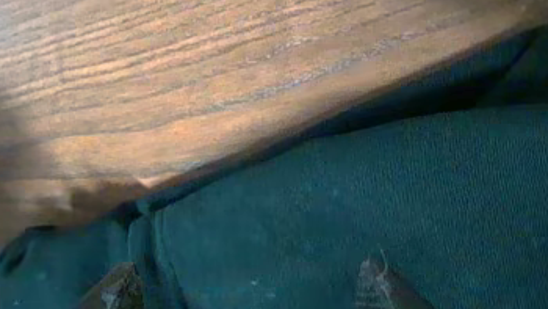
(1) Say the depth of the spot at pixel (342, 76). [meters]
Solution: 0.239 meters.
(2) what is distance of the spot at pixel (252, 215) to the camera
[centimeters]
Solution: 24.5 centimeters.
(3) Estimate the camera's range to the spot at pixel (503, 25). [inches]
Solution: 8.5 inches.
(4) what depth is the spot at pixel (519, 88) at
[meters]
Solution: 0.212 meters.
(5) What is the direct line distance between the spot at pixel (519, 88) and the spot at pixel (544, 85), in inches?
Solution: 0.4 inches.
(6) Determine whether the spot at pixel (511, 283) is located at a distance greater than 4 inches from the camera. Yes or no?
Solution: Yes.
